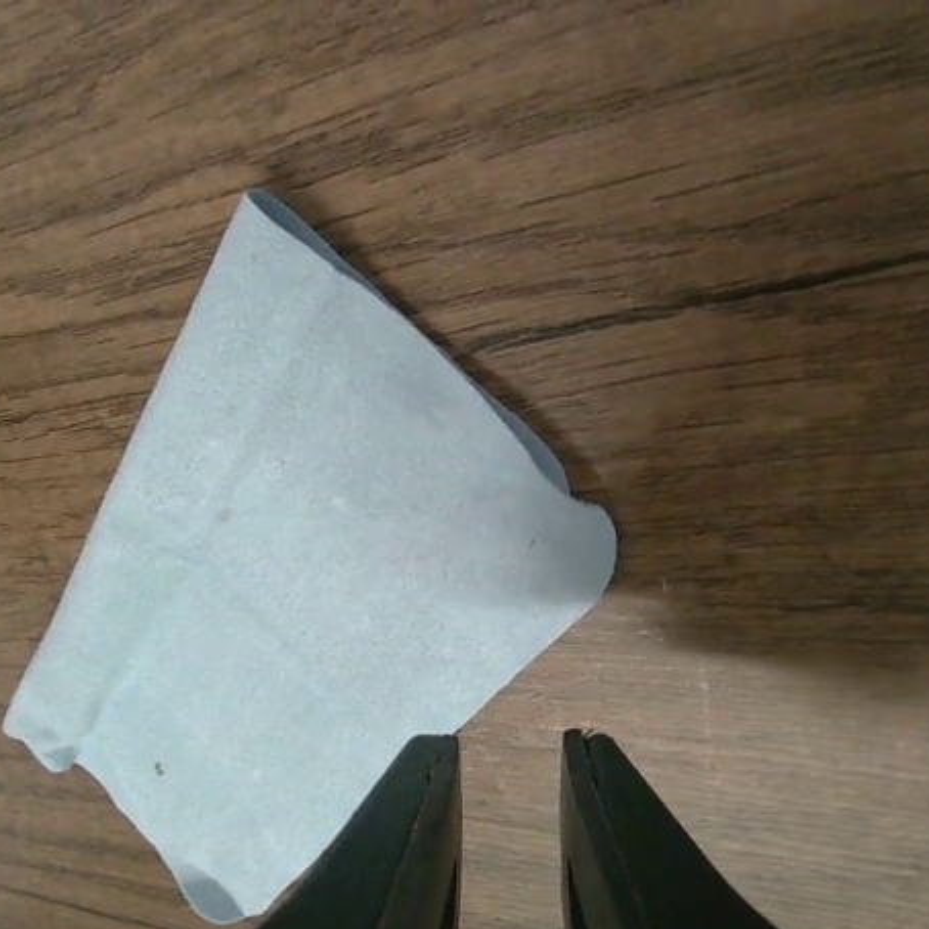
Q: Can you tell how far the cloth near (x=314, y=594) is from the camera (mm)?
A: ~133 mm.
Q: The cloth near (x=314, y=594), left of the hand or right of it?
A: Left.
